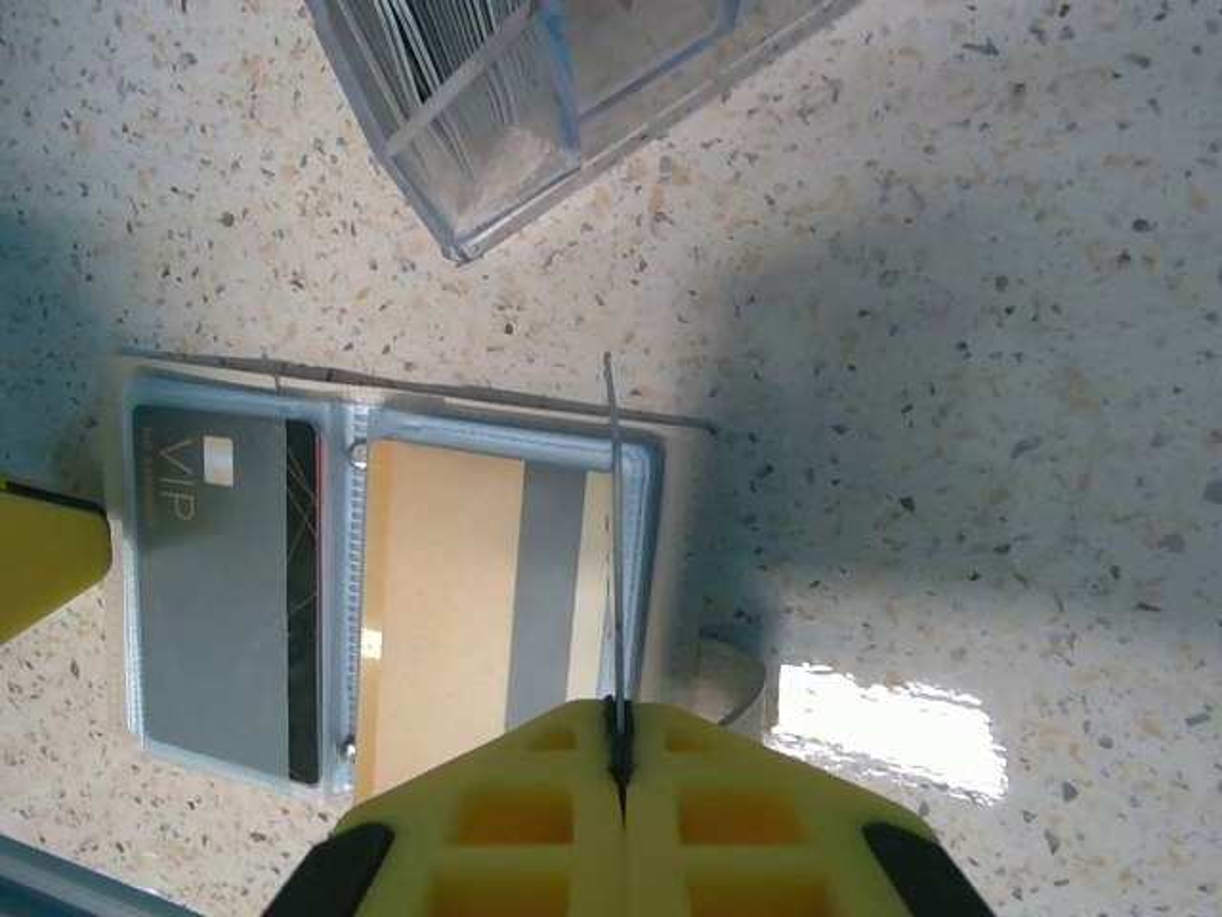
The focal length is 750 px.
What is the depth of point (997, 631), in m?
0.13
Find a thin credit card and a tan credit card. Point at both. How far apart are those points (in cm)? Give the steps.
Thin credit card: at (226, 482), depth ≈ 17.1 cm
Tan credit card: at (485, 545), depth ≈ 15.3 cm
Gap across the image ≈ 6.4 cm
Depth gap = 17.1 - 15.3 = 1.8 cm
Straight-line distance = √(gap across the image² + depth gap²) = √(6.4² + 1.8²) = 6.6 cm
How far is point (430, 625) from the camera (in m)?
0.16
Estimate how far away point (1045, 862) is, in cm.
13.4
